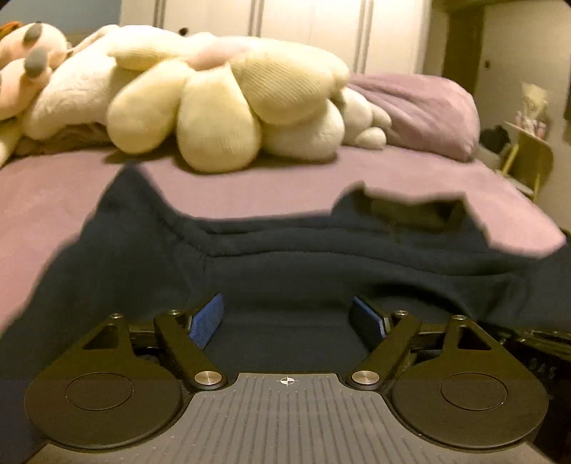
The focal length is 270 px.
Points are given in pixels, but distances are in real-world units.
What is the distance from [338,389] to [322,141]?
427 millimetres

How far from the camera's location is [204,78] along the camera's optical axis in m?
0.393

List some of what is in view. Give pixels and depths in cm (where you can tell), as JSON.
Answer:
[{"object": "dark navy garment", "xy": [286, 257], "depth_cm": 15.9}, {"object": "purple bed", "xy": [249, 188], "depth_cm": 36.9}, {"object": "purple pillow", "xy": [420, 107], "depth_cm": 61.2}, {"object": "cream flower-shaped plush", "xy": [221, 107], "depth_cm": 38.3}, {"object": "yellow stand", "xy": [528, 160]}]

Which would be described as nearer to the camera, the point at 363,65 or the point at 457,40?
the point at 363,65

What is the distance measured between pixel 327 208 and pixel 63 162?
58.7 centimetres

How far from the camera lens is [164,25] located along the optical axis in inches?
56.97

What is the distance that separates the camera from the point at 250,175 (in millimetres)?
407

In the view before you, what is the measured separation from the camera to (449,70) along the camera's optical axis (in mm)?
2535

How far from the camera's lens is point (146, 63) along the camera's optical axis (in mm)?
401

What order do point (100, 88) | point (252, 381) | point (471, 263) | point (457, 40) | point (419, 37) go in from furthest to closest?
point (457, 40) → point (419, 37) → point (100, 88) → point (471, 263) → point (252, 381)

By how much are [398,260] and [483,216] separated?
1.056 feet

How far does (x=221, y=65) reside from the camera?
1.335 feet

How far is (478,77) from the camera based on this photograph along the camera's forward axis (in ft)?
6.567

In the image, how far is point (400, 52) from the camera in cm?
152.4

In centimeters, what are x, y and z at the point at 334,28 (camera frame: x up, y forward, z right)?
(150.9, 148.1, 33.6)

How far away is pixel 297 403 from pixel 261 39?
63.6 cm

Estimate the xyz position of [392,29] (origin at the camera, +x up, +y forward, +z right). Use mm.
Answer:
(1541, 1429, 781)

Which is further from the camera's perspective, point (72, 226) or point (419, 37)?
point (419, 37)
